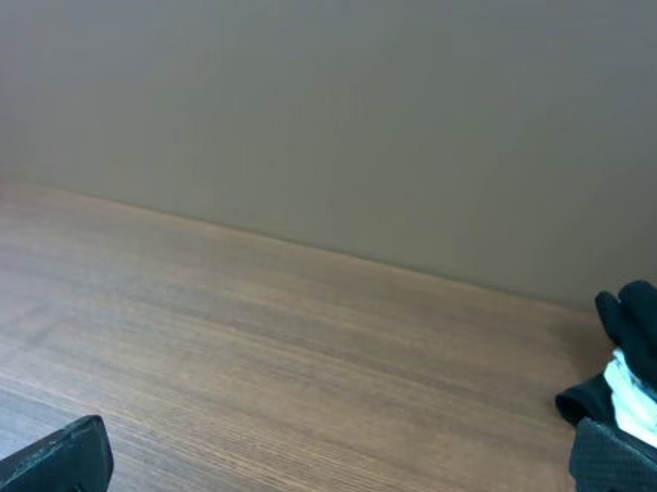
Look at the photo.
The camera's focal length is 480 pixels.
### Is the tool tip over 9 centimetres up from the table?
Yes.

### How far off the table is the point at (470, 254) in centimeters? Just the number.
3.9

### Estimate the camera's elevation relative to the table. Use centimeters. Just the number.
26.4

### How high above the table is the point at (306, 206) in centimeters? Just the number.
5.7

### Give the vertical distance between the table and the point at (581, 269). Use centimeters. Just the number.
5.1

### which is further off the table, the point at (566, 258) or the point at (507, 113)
point at (507, 113)

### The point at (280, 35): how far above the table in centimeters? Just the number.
26.3

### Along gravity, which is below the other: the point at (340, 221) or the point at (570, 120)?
point at (340, 221)

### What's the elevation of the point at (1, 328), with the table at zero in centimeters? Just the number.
0.0

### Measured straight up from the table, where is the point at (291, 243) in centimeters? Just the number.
0.0

